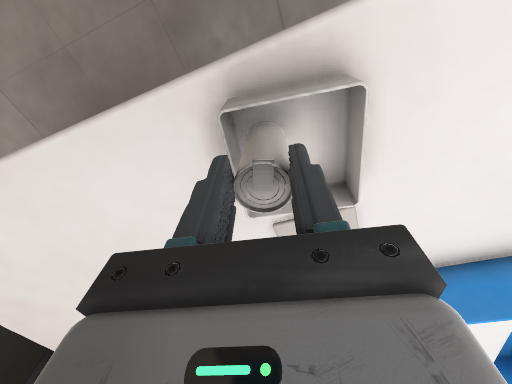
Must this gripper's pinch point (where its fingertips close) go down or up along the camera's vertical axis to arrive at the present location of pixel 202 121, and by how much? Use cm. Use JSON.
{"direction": "up", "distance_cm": 6.3}

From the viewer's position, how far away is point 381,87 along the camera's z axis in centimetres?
22.1

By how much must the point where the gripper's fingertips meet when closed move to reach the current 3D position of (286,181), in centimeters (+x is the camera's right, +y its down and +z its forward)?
(1.7, 1.0, -0.5)

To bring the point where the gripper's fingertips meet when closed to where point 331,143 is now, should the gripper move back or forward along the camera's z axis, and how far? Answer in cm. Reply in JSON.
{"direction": "forward", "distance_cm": 10.1}

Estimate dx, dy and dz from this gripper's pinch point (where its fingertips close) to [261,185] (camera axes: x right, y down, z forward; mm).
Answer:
(0, 13, -4)

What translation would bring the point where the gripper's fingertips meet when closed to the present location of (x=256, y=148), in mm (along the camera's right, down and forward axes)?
(-3, -14, 6)

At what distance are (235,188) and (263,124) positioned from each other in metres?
0.079

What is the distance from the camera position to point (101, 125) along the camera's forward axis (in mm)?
258

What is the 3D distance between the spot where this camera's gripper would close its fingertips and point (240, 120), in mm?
112

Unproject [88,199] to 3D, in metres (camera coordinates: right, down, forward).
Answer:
(-0.248, 0.011, 0.324)

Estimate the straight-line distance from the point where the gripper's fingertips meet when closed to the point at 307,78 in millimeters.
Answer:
127

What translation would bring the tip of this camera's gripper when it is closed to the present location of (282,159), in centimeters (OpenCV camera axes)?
(1.5, -0.6, 0.0)

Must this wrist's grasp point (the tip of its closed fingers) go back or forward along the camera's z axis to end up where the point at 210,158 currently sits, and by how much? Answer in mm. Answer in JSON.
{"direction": "forward", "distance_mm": 123}

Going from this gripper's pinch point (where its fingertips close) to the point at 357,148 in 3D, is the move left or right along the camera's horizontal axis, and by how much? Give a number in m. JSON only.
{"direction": "right", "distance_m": 0.097}

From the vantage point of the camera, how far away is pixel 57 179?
1.002 ft

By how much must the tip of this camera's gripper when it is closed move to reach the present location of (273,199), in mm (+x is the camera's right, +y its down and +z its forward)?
(9, 22, 5)

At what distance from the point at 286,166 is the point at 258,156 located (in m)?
0.020

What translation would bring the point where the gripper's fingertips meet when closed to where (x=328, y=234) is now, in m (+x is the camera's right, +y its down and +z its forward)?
(0.018, 0.030, -0.087)

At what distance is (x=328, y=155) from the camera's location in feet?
0.861

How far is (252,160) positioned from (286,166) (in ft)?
0.085
